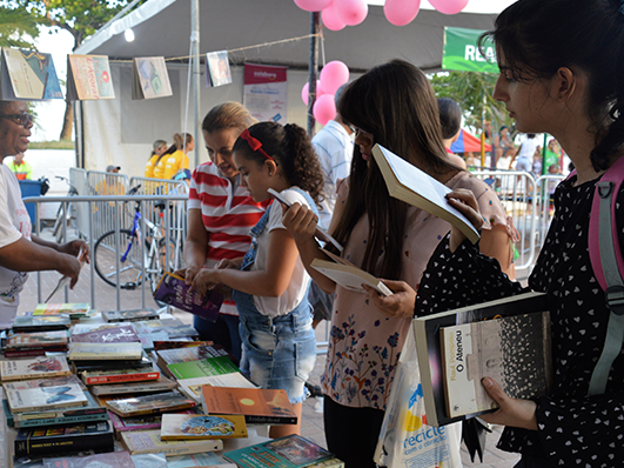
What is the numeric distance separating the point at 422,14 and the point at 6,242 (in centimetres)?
777

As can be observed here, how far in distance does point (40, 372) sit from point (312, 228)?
3.32ft

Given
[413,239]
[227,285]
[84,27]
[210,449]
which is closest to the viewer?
[210,449]

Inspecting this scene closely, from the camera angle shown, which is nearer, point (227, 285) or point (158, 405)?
point (158, 405)

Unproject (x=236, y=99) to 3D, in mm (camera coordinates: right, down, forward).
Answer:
(-1536, -2740, 13040)

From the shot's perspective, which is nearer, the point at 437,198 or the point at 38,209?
the point at 437,198

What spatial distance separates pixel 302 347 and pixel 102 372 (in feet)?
2.74

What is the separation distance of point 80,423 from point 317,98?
5569 millimetres

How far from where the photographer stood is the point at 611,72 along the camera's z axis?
44.0 inches

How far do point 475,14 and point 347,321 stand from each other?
7492 millimetres

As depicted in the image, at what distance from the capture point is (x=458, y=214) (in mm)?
1344

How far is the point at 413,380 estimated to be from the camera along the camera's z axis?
162 centimetres

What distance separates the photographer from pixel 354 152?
211 centimetres

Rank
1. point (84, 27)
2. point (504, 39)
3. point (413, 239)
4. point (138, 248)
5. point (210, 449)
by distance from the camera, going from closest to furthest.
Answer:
point (504, 39) < point (210, 449) < point (413, 239) < point (138, 248) < point (84, 27)

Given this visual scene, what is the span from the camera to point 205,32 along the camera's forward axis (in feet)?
34.1

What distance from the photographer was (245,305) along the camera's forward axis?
2.62m

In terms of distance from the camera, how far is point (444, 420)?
1.05 metres

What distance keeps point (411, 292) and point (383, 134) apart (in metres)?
0.48

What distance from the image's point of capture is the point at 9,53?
333 cm

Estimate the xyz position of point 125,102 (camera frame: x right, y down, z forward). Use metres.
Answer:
(-3.59, -2.51, 12.21)

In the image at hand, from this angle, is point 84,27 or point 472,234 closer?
point 472,234

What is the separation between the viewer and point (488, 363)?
110 cm

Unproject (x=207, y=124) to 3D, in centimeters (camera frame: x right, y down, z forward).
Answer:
(-51, -53, 309)
